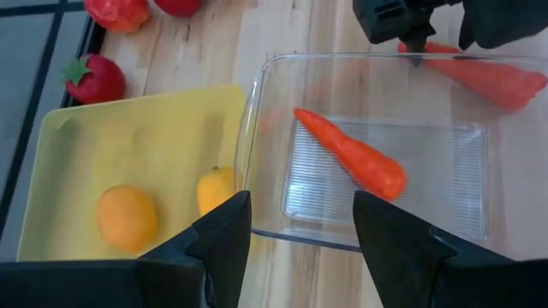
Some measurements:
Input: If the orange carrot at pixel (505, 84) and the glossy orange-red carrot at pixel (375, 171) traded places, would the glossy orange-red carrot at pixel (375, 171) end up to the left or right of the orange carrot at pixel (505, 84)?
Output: right
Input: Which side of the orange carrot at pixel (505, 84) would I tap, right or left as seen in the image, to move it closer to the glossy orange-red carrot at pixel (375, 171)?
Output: right
